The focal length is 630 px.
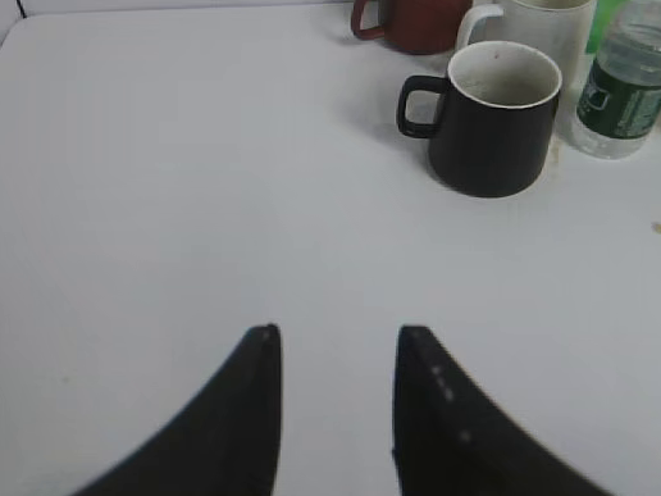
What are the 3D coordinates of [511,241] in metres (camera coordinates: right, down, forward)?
(0.131, -0.005, 0.458)

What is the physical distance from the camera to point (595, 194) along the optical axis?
488 mm

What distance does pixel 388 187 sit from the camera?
1.615ft

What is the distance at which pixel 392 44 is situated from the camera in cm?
61.6

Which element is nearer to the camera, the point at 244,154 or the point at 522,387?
the point at 522,387

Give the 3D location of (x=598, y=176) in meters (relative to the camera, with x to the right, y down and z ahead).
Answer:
(0.212, -0.057, 0.501)

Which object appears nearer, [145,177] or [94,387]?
[94,387]

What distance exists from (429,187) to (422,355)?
1.307 ft

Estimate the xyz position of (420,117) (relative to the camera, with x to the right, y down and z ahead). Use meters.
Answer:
(0.079, -0.114, 0.543)

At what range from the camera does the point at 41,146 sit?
20.58 inches

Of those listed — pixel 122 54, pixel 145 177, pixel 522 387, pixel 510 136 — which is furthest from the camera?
pixel 122 54

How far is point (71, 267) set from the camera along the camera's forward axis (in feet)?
1.454

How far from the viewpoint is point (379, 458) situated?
1.182 ft

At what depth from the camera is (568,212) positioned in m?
0.476

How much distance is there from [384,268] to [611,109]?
0.705 feet

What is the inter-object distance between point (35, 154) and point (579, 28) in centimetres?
46.1

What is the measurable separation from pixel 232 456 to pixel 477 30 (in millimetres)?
549

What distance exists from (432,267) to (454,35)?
26.7 cm

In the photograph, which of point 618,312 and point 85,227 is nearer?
point 618,312

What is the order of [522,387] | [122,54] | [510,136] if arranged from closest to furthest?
1. [522,387]
2. [510,136]
3. [122,54]

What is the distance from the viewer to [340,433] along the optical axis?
36.9cm

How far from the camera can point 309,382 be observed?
38.8 centimetres

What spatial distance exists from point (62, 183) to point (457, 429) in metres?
0.475
